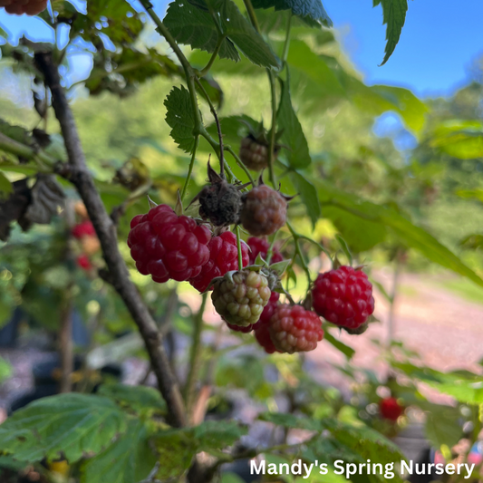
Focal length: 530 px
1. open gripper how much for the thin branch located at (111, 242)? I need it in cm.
I'd say 0.5 cm.
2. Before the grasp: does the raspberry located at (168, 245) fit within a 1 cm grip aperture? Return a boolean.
false
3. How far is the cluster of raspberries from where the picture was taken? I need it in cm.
The depth is 13.5 cm.
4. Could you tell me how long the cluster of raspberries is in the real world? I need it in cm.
My estimate is 6.7 cm.
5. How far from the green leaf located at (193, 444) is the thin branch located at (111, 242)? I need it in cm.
Roughly 8.1 cm.
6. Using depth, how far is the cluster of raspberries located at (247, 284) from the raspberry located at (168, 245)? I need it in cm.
Straight line: 2.2 cm.
